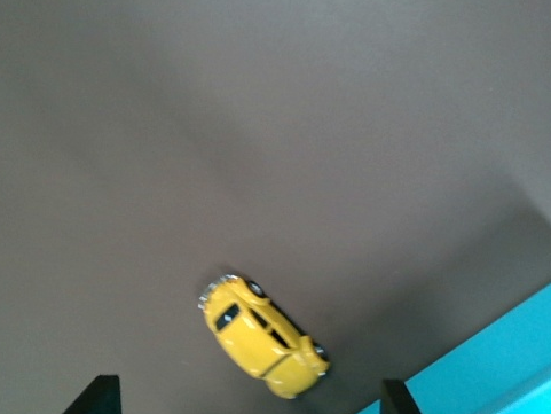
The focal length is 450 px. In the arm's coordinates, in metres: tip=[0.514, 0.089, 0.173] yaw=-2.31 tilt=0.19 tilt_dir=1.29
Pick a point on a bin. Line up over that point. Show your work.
Bin: at (486, 407)
Where the gripper would land: (306, 259)
Error right in the image ~ 0.111 m
Error up in the image ~ -0.060 m
Image right, in the arm's axes = (cos(yaw), sin(yaw)) = (cos(-2.31), sin(-2.31)) = (-0.674, -0.739)
Image up, in the arm's axes = (-sin(yaw), cos(yaw)) = (0.739, -0.674)
Move = error right * image right + error up * image up = 0.111 * (-0.674, -0.739) + (-0.060) * (0.739, -0.674) = (-0.119, -0.042) m
Target = tip + move = (0.514, 0.089) + (-0.119, -0.042) = (0.395, 0.047) m
Length of the move = sqrt((-0.119)**2 + (-0.042)**2) = 0.126 m
Lined up already (within 0.02 m)? 0.126 >= 0.02, so no
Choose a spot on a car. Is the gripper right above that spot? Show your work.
Car: at (264, 336)
Where the gripper would land: (306, 259)
Error right in the image ~ -0.028 m
Error up in the image ~ -0.050 m
Image right, in the arm's axes = (cos(yaw), sin(yaw)) = (cos(-2.31), sin(-2.31)) = (-0.674, -0.739)
Image up, in the arm's axes = (-sin(yaw), cos(yaw)) = (0.739, -0.674)
Move = error right * image right + error up * image up = -0.028 * (-0.674, -0.739) + (-0.050) * (0.739, -0.674) = (-0.018, 0.054) m
Target = tip + move = (0.514, 0.089) + (-0.018, 0.054) = (0.496, 0.143) m
Length of the move = sqrt((-0.018)**2 + 0.054**2) = 0.057 m
Lined up (within 0.02 m)? 0.057 >= 0.02, so no
